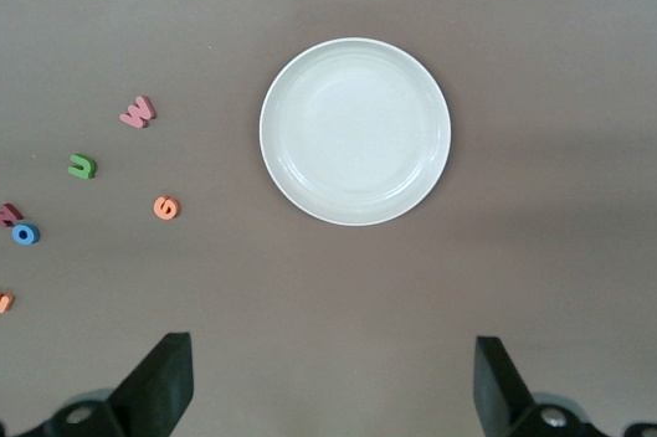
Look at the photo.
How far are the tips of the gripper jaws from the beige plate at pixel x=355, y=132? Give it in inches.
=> 14.5 in
